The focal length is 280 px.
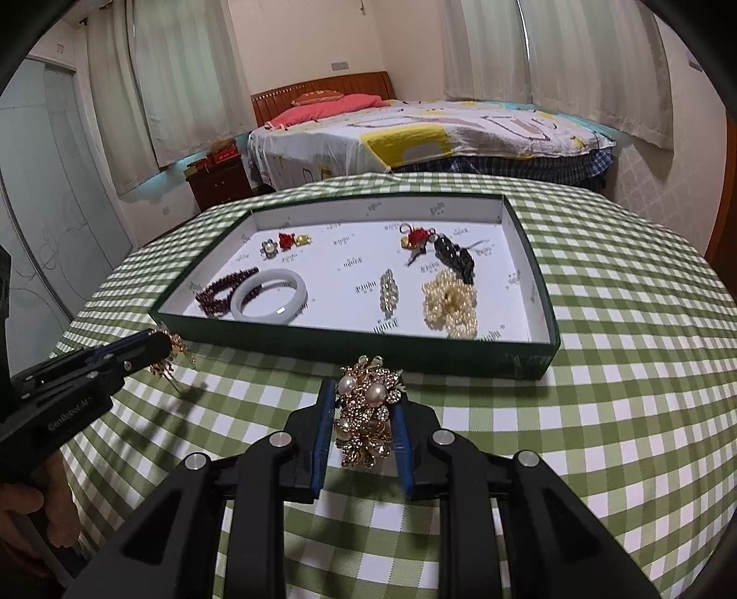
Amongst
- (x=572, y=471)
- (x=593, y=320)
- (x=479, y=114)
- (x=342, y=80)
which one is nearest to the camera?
(x=572, y=471)

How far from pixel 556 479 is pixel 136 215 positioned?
112.96 inches

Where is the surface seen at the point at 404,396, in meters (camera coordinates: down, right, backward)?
(0.031, 0.017, -0.105)

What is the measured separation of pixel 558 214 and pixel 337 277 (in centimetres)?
29.7

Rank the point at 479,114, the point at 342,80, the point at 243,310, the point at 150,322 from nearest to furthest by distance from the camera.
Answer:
the point at 243,310 < the point at 150,322 < the point at 479,114 < the point at 342,80

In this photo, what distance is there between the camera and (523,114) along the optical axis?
93.8 cm

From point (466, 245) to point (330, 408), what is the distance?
218 mm

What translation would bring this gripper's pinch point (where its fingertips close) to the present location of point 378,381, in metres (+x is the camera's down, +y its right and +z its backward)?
(-0.010, 0.006, 0.017)

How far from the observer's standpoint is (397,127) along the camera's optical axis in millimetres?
539

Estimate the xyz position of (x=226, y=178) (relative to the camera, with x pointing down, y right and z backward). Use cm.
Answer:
(-105.4, -101.9, -180.5)

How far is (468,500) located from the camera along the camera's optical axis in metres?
0.053

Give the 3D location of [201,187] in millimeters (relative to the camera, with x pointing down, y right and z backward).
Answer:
(-974, -1205, -1743)

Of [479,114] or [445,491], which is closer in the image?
[445,491]

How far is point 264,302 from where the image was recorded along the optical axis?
9.66 inches

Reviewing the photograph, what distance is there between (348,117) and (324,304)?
1.541 metres

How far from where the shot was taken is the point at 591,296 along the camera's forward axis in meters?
0.181

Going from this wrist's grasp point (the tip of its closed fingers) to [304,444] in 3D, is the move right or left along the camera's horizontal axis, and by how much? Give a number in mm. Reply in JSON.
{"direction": "left", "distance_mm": 18}

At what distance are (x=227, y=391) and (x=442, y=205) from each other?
0.913 feet

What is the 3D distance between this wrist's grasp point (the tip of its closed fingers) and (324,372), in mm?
57

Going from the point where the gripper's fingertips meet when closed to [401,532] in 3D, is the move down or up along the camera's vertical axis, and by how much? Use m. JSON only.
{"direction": "down", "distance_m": 0.065}

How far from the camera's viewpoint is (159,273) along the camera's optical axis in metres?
0.363

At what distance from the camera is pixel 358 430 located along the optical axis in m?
0.107

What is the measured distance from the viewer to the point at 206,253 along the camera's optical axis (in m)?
0.291

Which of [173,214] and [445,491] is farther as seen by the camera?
[173,214]

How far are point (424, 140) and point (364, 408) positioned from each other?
2.017 feet

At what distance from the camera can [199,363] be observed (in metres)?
0.206

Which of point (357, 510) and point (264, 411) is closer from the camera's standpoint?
point (357, 510)
